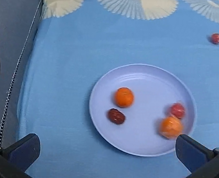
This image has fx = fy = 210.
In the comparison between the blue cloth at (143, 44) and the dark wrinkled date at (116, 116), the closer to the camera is the dark wrinkled date.
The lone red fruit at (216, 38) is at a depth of 51.2 cm.
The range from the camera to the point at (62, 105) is 39.3 cm.
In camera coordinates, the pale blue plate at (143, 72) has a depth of 43.5 cm.
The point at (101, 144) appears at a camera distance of 35.0 cm.
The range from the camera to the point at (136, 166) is 33.0 cm.
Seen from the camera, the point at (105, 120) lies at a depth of 37.4 cm.
